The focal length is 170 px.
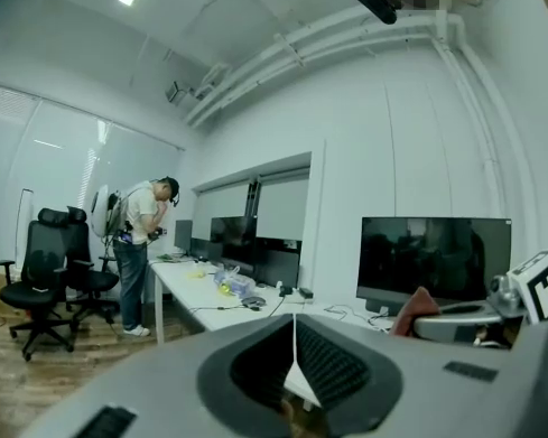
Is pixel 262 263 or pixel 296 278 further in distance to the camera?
pixel 262 263

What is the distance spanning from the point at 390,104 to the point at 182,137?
280.0 centimetres

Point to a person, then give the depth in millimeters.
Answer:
(141, 254), 1286 millimeters

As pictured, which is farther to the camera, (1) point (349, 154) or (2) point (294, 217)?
(2) point (294, 217)

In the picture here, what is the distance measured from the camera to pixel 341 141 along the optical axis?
1.097 metres

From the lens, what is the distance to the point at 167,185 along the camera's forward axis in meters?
1.492

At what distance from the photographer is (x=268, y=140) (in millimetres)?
1622

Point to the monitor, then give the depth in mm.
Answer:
(432, 263), 458 mm

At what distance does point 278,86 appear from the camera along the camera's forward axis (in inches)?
70.02

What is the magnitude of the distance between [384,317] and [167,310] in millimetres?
2499

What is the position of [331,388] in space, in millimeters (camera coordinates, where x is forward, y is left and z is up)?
(59, -27, -86)

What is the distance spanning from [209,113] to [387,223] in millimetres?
2681

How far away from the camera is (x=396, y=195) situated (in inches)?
31.49

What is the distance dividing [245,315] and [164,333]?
155.2 cm

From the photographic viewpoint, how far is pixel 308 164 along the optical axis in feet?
4.567

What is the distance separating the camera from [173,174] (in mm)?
2433

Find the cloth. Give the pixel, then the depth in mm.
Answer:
(418, 308), 143 mm

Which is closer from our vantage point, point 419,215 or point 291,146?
point 419,215

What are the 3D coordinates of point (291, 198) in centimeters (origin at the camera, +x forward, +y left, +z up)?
(150.3, -15.8, 18.2)

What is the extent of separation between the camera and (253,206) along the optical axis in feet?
5.790
